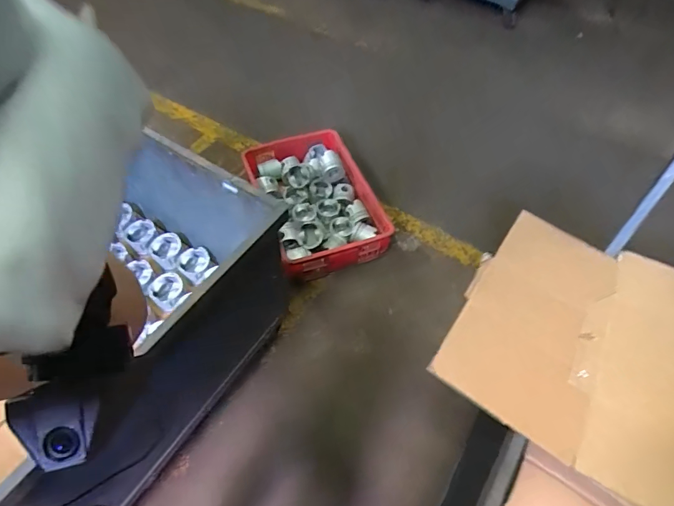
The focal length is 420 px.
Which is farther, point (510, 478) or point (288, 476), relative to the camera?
point (288, 476)

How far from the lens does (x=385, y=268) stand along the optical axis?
1.607 metres

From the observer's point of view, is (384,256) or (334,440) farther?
(384,256)

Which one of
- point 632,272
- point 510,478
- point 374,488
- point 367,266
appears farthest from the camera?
point 367,266

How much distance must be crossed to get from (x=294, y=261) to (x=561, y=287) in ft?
2.858

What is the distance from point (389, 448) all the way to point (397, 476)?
0.084m

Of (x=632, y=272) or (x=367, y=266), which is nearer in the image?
(x=632, y=272)

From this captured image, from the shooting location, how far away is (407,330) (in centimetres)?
142.6

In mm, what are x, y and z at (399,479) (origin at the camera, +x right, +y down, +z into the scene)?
(170, 619, 1149)

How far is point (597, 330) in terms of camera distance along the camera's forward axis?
2.445 feet

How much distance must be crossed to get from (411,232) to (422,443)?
0.820 m

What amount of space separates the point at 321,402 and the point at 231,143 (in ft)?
3.648

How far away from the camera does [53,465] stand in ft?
0.491

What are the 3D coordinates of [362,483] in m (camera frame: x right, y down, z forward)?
(0.074, 0.660, 1.203)

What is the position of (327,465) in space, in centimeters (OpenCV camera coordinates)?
(-2.9, 64.5, 127.5)

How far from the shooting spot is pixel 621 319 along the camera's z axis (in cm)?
74.8

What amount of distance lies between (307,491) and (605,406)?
2.838 feet

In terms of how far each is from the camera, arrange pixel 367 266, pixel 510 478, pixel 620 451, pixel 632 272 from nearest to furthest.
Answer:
pixel 510 478 < pixel 620 451 < pixel 632 272 < pixel 367 266

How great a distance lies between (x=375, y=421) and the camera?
1294 millimetres

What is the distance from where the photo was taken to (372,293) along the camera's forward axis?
60.26 inches

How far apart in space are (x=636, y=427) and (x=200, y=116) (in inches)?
71.47

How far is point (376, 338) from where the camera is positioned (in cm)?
140.6

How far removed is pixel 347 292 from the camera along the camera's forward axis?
4.982ft
